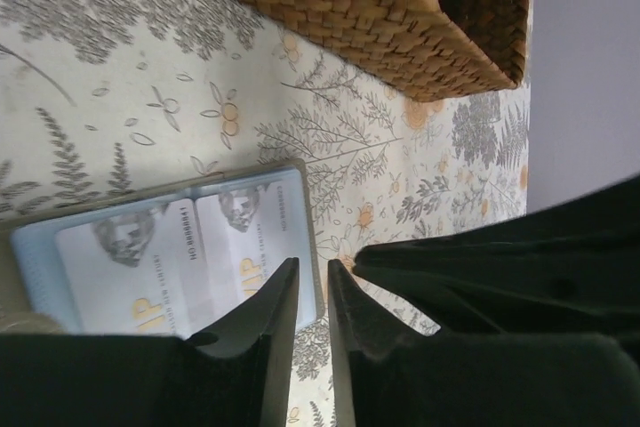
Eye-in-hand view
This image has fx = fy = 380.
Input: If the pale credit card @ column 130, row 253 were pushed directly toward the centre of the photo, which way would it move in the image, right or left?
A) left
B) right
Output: B
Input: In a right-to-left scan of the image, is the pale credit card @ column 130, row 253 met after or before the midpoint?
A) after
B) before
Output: A
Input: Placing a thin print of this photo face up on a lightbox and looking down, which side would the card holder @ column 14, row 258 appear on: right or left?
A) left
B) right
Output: A
